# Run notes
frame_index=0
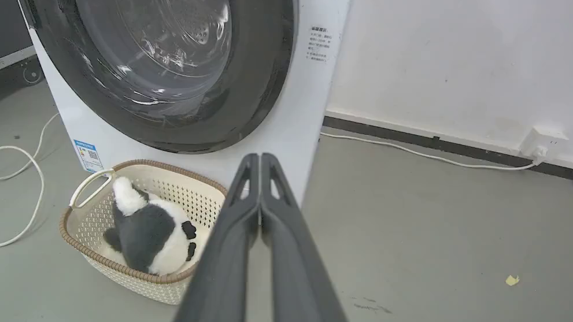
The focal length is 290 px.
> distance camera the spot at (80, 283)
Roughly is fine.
0.55 metres
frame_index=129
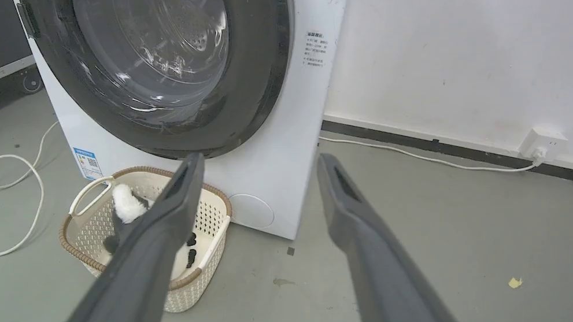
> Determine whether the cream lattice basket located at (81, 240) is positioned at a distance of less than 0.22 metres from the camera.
no
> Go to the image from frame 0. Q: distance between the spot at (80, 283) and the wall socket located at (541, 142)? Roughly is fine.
1.30 metres
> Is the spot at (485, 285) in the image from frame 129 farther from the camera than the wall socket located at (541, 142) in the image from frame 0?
no
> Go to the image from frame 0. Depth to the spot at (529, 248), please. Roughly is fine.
0.78 metres
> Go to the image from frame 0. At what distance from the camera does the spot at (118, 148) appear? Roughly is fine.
0.64 metres
